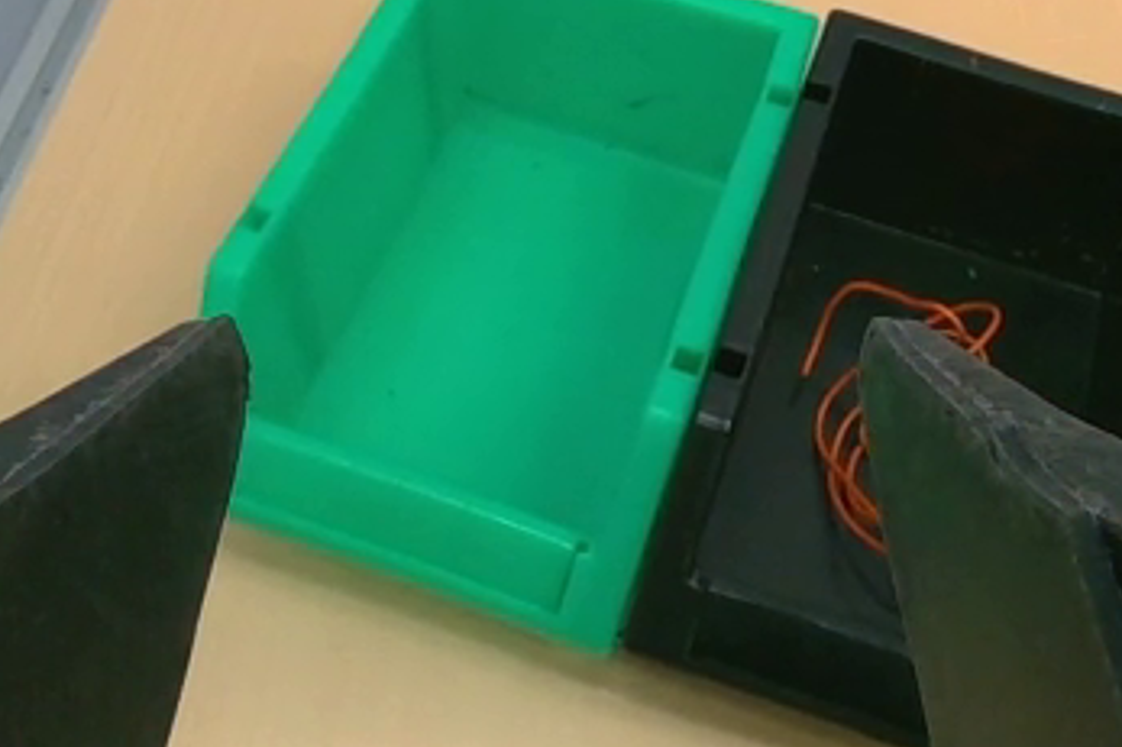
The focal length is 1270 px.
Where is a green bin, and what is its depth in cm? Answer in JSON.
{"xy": [496, 253], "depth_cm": 40.0}
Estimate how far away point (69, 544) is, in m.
0.10
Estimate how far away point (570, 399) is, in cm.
37.0
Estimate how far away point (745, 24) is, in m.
0.36
